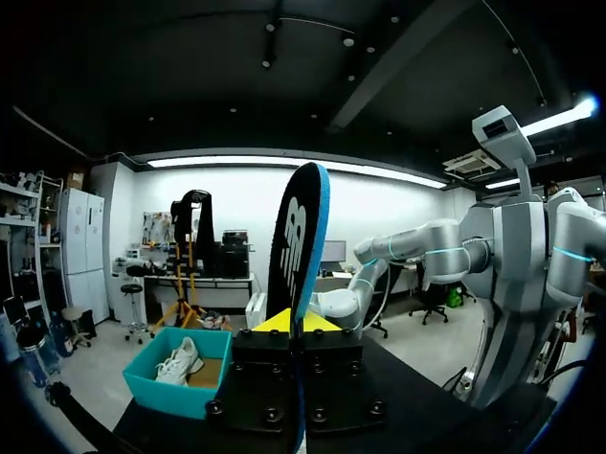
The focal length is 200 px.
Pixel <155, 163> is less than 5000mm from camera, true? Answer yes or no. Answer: yes
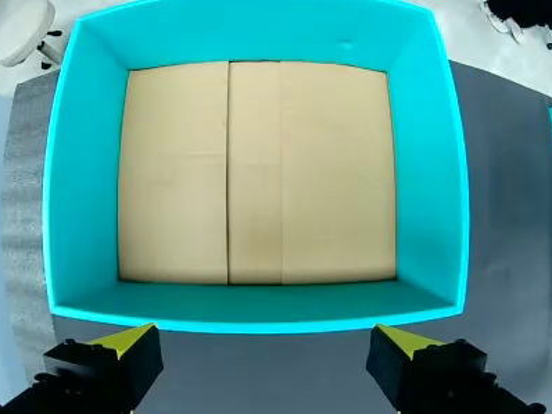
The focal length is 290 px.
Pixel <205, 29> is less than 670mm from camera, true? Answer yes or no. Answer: yes
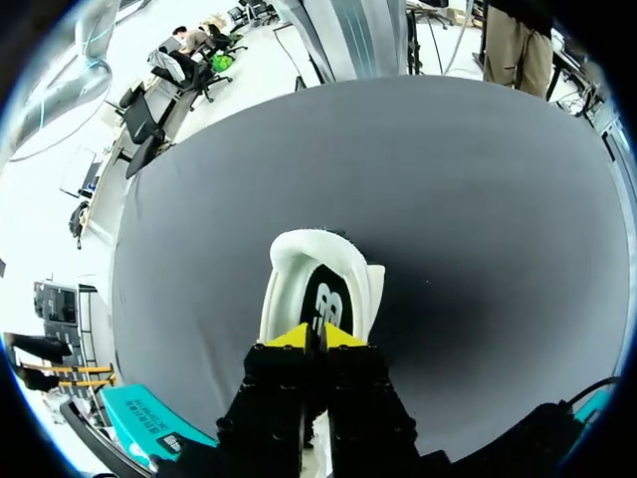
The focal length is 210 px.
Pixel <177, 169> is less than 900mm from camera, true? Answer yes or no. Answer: yes
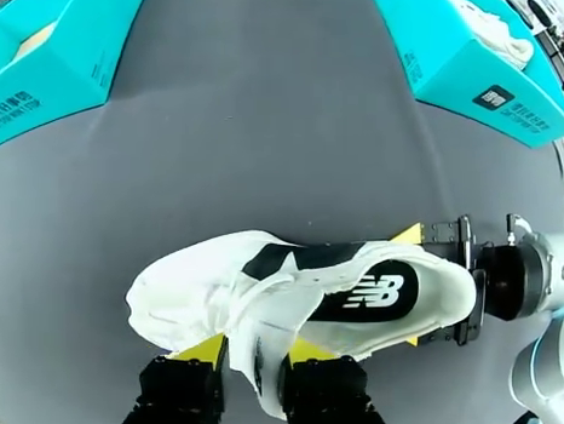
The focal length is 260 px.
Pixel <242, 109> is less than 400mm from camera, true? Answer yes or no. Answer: yes
